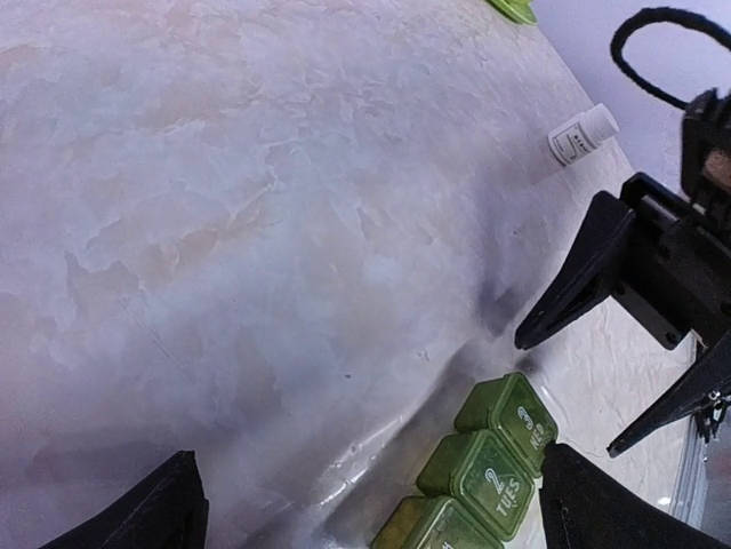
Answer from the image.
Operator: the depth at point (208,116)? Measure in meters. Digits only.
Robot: 0.139
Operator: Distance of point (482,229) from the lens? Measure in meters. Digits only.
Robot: 0.208
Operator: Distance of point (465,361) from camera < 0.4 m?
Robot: Yes.
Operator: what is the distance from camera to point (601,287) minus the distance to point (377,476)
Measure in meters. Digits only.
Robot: 0.050
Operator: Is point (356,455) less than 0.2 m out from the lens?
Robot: Yes.
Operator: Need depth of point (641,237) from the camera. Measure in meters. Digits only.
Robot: 0.158
